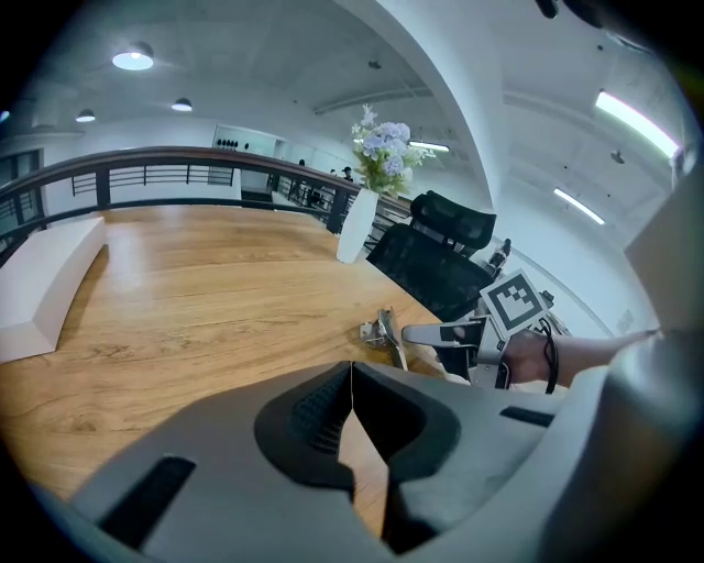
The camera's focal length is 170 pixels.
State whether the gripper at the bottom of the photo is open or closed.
Closed, or nearly so
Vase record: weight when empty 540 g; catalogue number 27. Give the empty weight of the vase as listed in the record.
540 g
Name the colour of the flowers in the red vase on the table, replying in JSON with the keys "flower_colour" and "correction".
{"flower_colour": "pale purple-blue and white", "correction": "The vase is white, not red."}
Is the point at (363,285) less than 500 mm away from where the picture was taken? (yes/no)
Yes.
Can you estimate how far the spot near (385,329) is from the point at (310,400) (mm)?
190 mm.
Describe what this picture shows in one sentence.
A wide-angle view over a gripper's black fingertips shows a wooden table with a white vase of flowers, a white box-like object and a small metallic object, while a person's arm with another gripper device reaches in from the right near a black office chair.
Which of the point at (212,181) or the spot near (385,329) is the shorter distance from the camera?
The spot near (385,329).
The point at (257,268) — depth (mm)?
320 mm.
